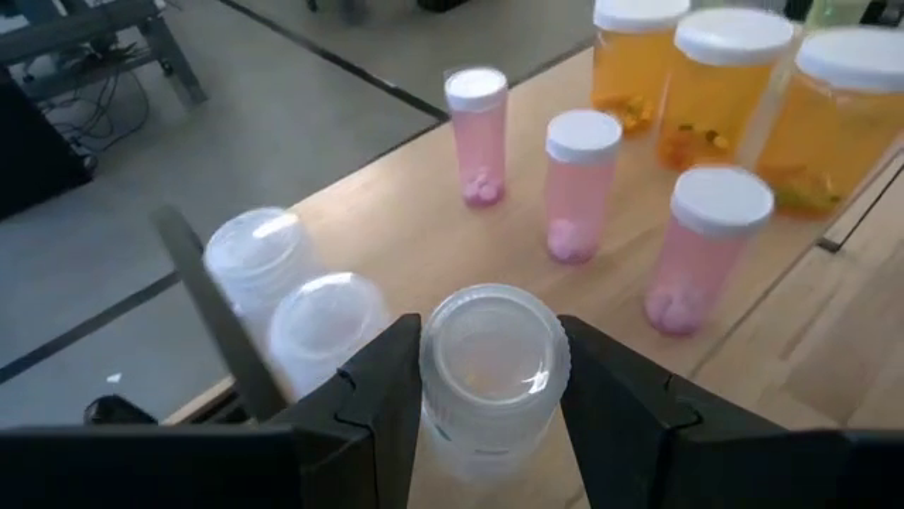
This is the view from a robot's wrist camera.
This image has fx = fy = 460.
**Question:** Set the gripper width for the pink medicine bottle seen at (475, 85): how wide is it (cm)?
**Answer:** 2.3

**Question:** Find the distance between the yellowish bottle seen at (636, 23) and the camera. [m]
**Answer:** 0.218

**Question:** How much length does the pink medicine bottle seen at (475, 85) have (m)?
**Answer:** 0.067

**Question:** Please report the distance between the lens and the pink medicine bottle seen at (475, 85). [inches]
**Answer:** 7.8

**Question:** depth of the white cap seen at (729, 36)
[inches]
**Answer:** 7.7

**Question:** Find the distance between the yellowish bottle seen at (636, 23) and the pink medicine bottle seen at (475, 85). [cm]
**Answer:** 8.9

